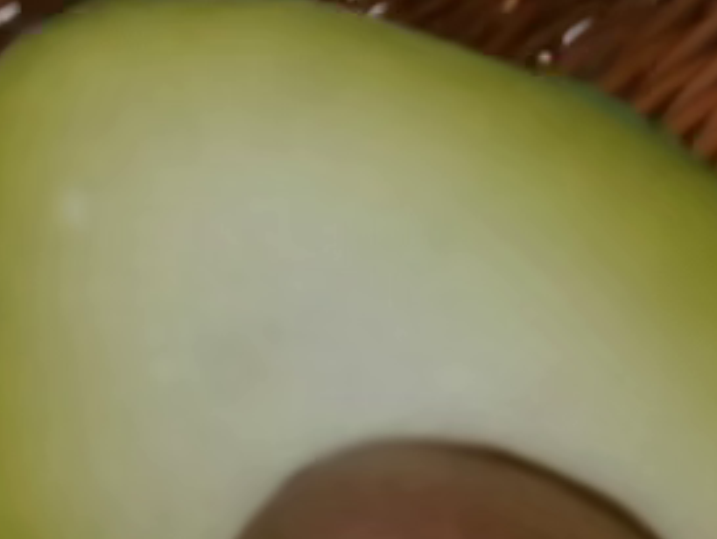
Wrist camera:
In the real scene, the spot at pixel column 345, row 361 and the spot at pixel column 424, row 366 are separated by 0.5 centimeters, point to point.
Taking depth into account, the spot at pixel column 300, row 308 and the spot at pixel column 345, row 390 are 0.6 centimeters apart.
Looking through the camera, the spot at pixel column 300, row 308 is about 10.1 centimeters away.
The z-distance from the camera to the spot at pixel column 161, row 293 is 10.3 centimeters.
